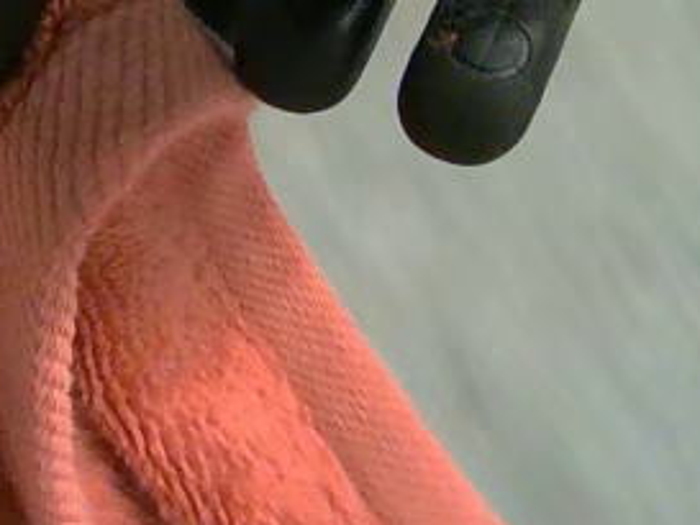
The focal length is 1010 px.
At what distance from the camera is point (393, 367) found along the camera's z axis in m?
0.55

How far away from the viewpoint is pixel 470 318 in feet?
1.79

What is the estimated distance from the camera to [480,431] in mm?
548

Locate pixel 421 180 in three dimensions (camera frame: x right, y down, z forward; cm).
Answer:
(3.6, -4.4, 54.5)

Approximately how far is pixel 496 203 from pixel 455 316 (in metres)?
0.06

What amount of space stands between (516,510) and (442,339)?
91 mm

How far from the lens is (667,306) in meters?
0.53

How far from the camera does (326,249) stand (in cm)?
55.5

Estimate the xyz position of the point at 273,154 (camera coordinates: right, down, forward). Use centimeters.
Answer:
(-4.2, -5.9, 55.7)

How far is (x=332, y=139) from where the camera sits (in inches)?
21.69

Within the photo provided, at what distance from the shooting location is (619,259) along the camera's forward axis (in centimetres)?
53.4

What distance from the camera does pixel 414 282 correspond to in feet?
1.80

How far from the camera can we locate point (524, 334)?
0.54 m

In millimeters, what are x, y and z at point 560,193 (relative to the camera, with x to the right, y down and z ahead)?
(103, -36, 536)
